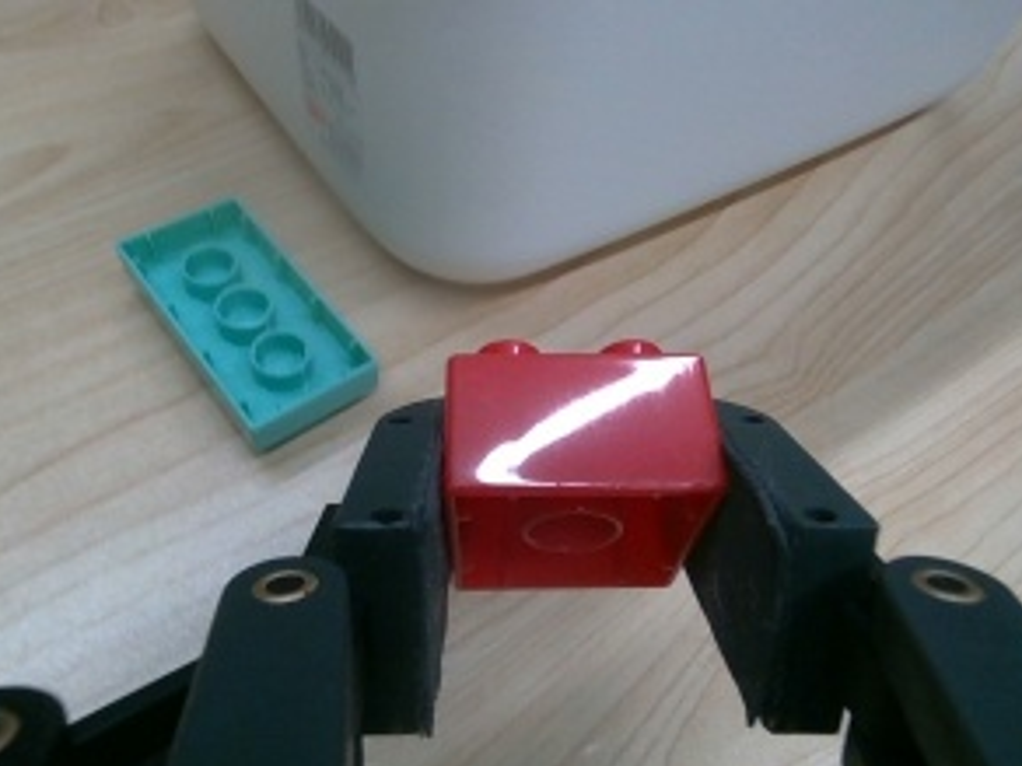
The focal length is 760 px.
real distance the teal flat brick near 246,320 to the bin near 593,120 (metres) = 0.09
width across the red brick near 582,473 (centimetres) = 3
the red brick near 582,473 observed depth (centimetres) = 9
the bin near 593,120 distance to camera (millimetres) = 158
